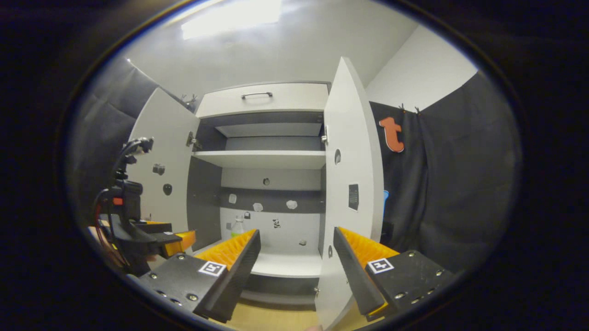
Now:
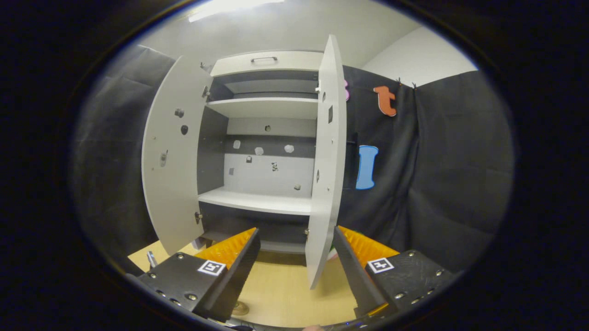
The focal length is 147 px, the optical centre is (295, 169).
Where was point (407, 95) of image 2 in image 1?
[412, 123]
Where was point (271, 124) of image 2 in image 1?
[270, 176]
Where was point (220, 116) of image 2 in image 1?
[211, 166]
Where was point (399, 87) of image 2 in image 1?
[403, 115]
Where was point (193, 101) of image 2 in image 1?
[176, 153]
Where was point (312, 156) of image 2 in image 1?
[319, 210]
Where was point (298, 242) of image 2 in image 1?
[306, 296]
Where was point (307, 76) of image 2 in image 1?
[309, 118]
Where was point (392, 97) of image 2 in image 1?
[398, 129]
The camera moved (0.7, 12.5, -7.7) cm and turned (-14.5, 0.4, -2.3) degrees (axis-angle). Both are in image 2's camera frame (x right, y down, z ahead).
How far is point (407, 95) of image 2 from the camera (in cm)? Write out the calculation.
Match in image 1: (412, 123)
Lens distortion: too large to triangulate
Depth: about 75.3 cm
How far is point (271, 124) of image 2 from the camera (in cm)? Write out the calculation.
Match in image 1: (270, 176)
Lens distortion: too large to triangulate
Depth: about 71.0 cm
